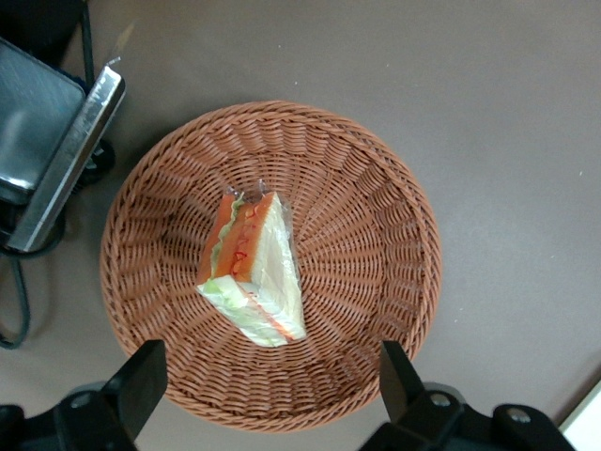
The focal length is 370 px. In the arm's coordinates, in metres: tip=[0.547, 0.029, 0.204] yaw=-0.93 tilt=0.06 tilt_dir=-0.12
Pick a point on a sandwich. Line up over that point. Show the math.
Sandwich: at (254, 269)
Where the gripper would land: (279, 281)
Offset right in the image ~ -0.015 m
Offset up in the image ~ 0.018 m
Image right, in the arm's axes = (cos(yaw), sin(yaw)) = (cos(-0.93), sin(-0.93)) = (0.598, -0.802)
Image up, in the arm's axes = (-sin(yaw), cos(yaw)) = (0.802, 0.598)
Move = offset right * image right + offset up * image up = -0.015 * (0.598, -0.802) + 0.018 * (0.802, 0.598) = (0.005, 0.023) m
Target = tip + move = (0.547, 0.029) + (0.005, 0.023) = (0.552, 0.052) m
Length of the move = sqrt(0.005**2 + 0.023**2) = 0.024 m
Lined up before moving (within 0.02 m)? 0.024 >= 0.02, so no
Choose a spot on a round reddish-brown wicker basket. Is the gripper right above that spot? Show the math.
Round reddish-brown wicker basket: at (362, 169)
Where the gripper would land: (279, 281)
Offset right in the image ~ 0.073 m
Offset up in the image ~ 0.086 m
Image right, in the arm's axes = (cos(yaw), sin(yaw)) = (cos(-0.93), sin(-0.93)) = (0.598, -0.802)
Image up, in the arm's axes = (-sin(yaw), cos(yaw)) = (0.802, 0.598)
Move = offset right * image right + offset up * image up = 0.073 * (0.598, -0.802) + 0.086 * (0.802, 0.598) = (0.113, -0.007) m
Target = tip + move = (0.547, 0.029) + (0.113, -0.007) = (0.660, 0.022) m
Length of the move = sqrt(0.113**2 + (-0.007)**2) = 0.113 m
Lined up (within 0.02 m)? 0.113 >= 0.02, so no
